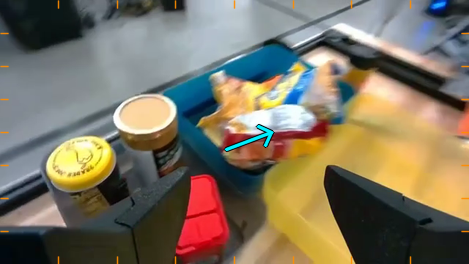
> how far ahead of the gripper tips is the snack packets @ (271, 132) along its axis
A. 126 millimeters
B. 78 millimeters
A
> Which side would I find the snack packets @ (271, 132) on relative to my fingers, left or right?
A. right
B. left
A
